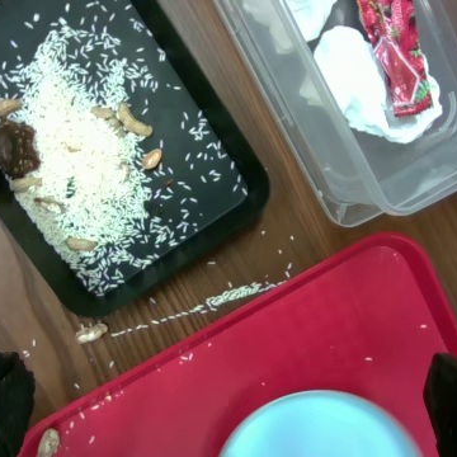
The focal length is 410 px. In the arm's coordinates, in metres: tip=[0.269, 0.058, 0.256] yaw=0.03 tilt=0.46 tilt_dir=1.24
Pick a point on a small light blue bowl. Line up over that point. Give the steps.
Small light blue bowl: at (314, 423)
Going straight down, the gripper lands at: (175, 259)
Offset right in the image ≈ 0.125 m
Offset up in the image ≈ -0.149 m
Image right, in the arm's axes = (cos(yaw), sin(yaw)) = (cos(0.03), sin(0.03)) = (1.000, 0.030)
Image up, in the arm's axes = (-sin(yaw), cos(yaw)) = (-0.030, 1.000)
Move = offset right × image right + offset up × image up = 0.125 × (1.000, 0.030) + (-0.149) × (-0.030, 1.000) = (0.129, -0.145) m
New position = tip + move = (0.269, 0.058) + (0.129, -0.145) = (0.398, -0.087) m
Length of the move = √(0.129² + (-0.145)²) = 0.194 m
Lined up to begin with (within 0.02 m)? 0.194 ≥ 0.02, so no
